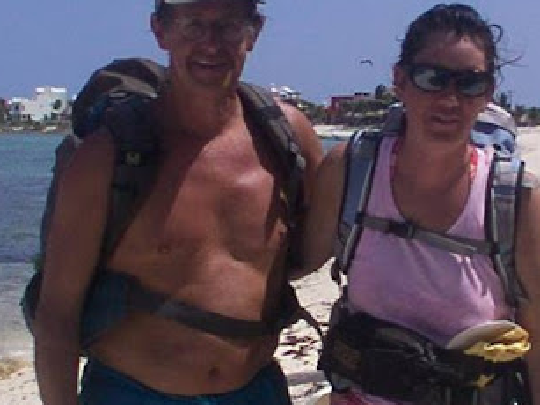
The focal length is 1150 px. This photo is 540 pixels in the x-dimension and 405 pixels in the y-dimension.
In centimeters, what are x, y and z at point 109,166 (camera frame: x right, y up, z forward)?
(-40, 9, 286)

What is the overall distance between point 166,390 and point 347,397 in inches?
19.4

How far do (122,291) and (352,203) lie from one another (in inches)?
25.1

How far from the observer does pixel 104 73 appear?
126 inches

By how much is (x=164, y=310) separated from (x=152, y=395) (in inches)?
9.0

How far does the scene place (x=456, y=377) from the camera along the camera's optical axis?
103 inches

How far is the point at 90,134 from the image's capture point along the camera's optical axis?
2927 millimetres

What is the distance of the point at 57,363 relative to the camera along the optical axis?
290cm

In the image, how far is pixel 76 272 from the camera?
2878 millimetres

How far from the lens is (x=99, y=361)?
305cm

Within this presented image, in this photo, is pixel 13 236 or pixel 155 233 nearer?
pixel 155 233

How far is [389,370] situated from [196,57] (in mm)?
933

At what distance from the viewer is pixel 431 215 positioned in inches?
106

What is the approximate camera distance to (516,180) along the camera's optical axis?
265 cm

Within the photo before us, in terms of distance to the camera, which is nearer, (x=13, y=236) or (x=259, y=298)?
(x=259, y=298)

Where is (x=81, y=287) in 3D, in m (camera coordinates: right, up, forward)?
(-0.47, -0.21, 2.90)

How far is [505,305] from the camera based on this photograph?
8.86 feet

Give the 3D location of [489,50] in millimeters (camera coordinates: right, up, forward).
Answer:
(524, 363, 2707)

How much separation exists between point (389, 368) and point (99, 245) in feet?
2.59

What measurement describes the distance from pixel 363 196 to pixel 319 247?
11.3 inches
